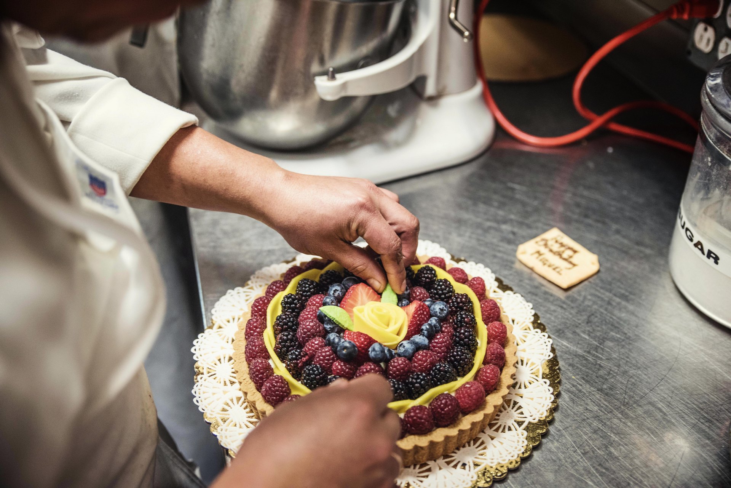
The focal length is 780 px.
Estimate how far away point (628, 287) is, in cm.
80.7
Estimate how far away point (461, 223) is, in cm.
88.8
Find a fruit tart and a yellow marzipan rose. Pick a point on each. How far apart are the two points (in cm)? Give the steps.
Fruit tart: at (385, 341), depth ≈ 66.1 cm
Yellow marzipan rose: at (382, 322), depth ≈ 66.5 cm
Gap across the image ≈ 1.7 cm
Depth gap = 66.5 - 66.1 = 0.4 cm
Straight-line distance = sqrt(gap across the image^2 + depth gap^2) = sqrt(1.7^2 + 0.4^2) = 1.7 cm
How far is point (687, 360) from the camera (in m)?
0.73
